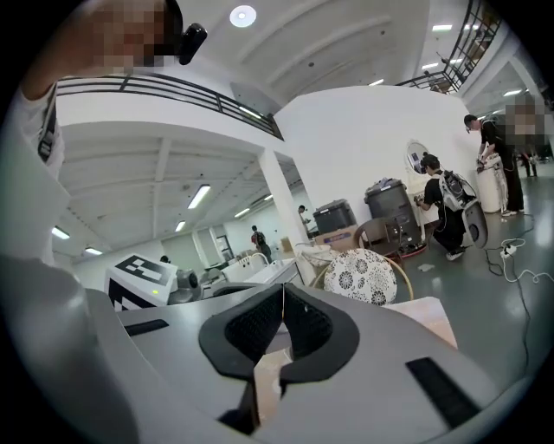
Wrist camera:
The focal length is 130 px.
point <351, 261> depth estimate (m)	0.68
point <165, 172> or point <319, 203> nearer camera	point <165, 172>
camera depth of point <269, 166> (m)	2.04
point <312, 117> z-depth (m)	2.29
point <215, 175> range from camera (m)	2.62
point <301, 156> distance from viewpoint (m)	2.62
